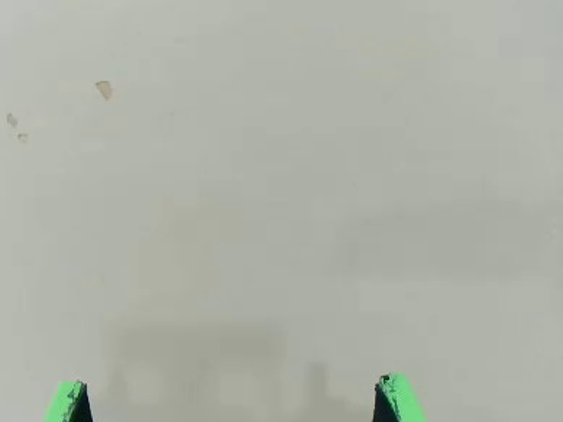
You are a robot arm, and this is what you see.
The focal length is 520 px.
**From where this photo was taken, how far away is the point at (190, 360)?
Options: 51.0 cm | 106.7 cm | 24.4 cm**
24.4 cm

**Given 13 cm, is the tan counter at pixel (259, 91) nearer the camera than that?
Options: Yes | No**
No

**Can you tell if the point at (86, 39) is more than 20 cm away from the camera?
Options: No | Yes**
Yes

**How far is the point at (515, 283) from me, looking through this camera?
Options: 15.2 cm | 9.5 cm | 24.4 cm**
24.4 cm

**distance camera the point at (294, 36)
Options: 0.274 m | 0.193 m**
0.274 m

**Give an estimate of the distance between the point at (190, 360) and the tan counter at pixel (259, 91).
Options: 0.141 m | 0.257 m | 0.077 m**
0.141 m

